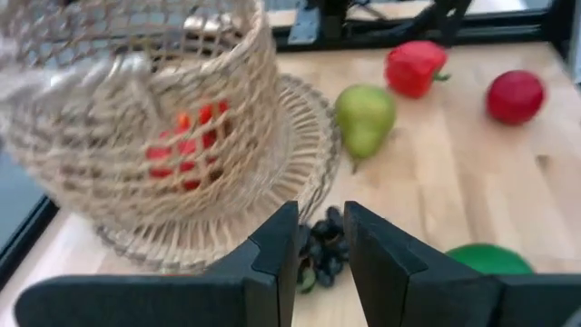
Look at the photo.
Turn the image a quarter turn anticlockwise: which of the green lime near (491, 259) or the pear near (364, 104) is then nearer the left-hand edge?
The pear
If a perception system reported the pear's side relative to the gripper in the camera view without error, which side would it report, right or left?
Right
If the gripper slid straight sideways into the red apple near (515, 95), which side of the red apple, as the camera sees it, would not take the hit, left or right?
Right
If you slide a card upward over the picture from the bottom, which of the green lime or the red apple disappears sooner?
The green lime
Would panning the wrist camera slightly right bring the basket near (140, 110) nearer the image centre?
No
Is a rightward sweep from the image centre the one that risks meeting the basket near (140, 110)?
No
